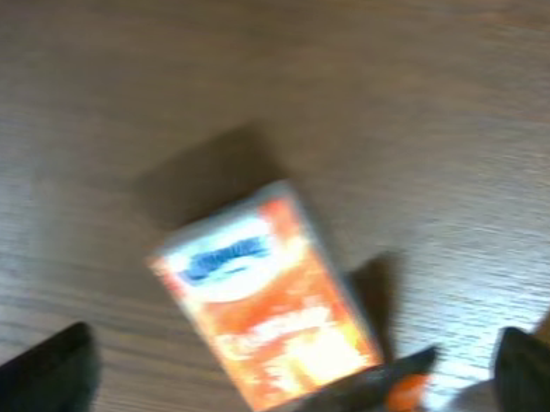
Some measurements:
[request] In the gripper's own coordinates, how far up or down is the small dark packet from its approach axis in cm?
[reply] 10.3 centimetres down.
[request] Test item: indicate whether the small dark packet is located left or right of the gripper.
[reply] Right.
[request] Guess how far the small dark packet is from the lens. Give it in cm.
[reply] About 20.1 centimetres.
